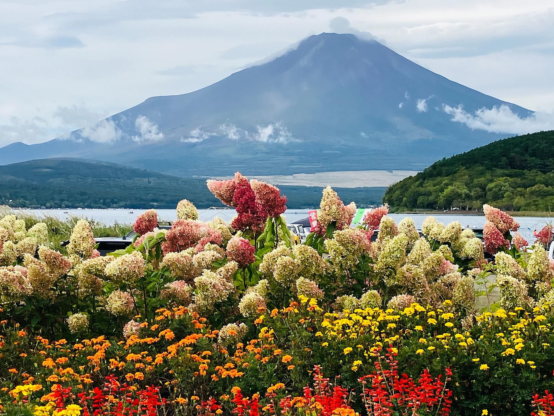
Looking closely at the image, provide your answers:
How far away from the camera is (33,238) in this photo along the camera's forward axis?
238 inches

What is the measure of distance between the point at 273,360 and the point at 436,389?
1.01 metres

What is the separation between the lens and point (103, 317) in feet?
16.7

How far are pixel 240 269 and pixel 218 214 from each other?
2.94m

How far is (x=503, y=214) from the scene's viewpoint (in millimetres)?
5990

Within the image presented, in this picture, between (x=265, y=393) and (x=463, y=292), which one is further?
(x=463, y=292)

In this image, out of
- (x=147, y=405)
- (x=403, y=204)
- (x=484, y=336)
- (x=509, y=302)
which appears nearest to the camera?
(x=147, y=405)

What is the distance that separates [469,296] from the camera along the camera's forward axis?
5088 mm

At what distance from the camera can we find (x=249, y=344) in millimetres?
4399

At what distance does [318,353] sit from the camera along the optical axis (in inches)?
154

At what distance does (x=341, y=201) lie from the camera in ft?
17.4

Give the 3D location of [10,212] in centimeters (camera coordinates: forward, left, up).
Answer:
(1829, 726, -14)

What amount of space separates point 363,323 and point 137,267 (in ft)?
5.50

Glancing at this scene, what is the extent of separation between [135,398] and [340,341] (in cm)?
121

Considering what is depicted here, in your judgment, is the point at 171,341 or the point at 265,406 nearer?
the point at 265,406

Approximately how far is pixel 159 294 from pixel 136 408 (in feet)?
5.53

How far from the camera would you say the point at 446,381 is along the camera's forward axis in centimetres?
366

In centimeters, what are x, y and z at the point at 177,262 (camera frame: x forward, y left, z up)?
(511, 76, -41)

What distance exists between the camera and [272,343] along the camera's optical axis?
4.16 m

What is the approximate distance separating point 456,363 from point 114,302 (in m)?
2.42

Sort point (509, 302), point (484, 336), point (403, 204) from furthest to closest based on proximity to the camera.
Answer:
point (403, 204)
point (509, 302)
point (484, 336)

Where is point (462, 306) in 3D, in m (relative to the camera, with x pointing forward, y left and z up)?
(5.10, -1.41, -0.75)
